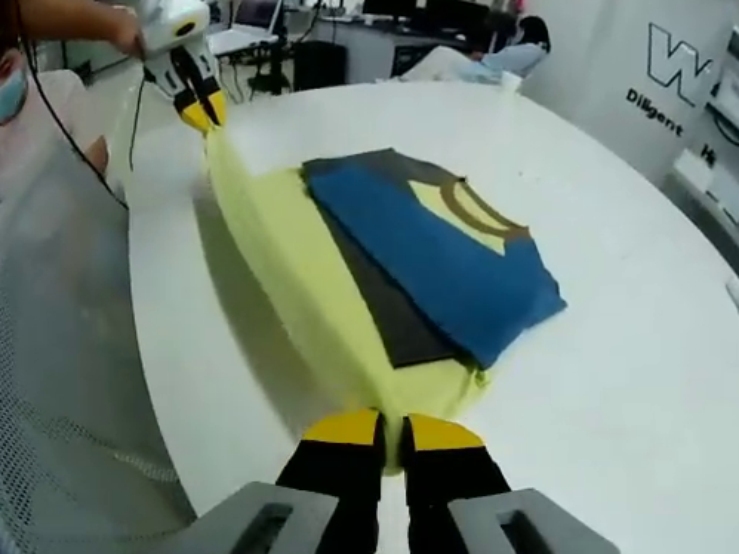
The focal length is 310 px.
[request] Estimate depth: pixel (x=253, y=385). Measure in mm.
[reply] Pixel (x=253, y=385) sits about 224 mm away.
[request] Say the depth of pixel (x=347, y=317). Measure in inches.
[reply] 10.7 in from the camera.
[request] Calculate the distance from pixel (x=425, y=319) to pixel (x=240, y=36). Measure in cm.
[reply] It's about 84.8 cm.
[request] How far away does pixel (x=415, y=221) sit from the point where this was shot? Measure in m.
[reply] Depth: 0.355 m.
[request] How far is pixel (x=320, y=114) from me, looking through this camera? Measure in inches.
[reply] Pixel (x=320, y=114) sits about 21.4 in away.
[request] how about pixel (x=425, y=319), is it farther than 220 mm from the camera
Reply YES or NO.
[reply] YES
